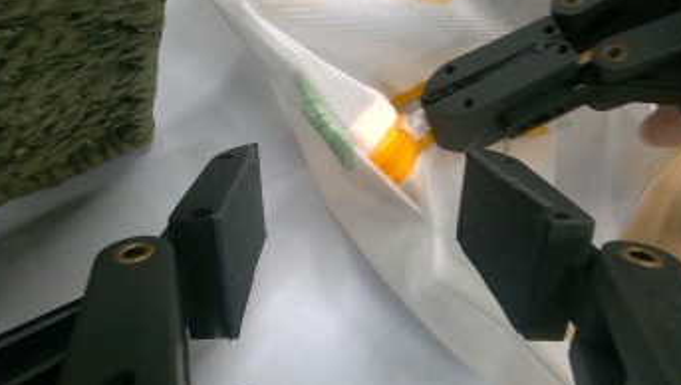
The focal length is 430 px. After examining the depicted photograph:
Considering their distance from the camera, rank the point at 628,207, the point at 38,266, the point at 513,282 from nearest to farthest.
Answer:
the point at 513,282 → the point at 38,266 → the point at 628,207

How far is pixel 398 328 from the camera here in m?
0.134

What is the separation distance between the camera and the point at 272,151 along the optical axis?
144 millimetres

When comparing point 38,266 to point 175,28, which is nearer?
point 38,266

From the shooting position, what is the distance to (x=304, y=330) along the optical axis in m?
0.123

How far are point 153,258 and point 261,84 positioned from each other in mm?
100

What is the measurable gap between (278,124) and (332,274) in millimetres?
56

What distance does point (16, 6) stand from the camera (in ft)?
0.219

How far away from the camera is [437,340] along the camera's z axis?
0.454 feet

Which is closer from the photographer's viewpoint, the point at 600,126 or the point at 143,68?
the point at 143,68

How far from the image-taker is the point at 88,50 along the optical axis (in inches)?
3.31

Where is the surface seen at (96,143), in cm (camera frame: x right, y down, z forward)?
(-6.6, -1.3, 11.5)

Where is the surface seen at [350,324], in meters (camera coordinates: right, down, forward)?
(0.003, 0.039, 0.129)

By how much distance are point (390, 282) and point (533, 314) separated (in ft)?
0.203

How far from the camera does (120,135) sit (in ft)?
0.385

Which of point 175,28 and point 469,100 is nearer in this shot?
point 469,100

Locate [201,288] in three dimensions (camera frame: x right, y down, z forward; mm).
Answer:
(-24, 17, 74)

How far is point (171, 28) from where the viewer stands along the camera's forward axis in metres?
0.149

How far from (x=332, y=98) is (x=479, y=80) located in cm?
4.3

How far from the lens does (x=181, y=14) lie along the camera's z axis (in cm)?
15.3

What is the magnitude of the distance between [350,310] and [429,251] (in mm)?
30

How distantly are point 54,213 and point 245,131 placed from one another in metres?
0.060

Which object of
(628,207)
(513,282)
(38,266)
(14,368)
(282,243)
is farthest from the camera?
(628,207)
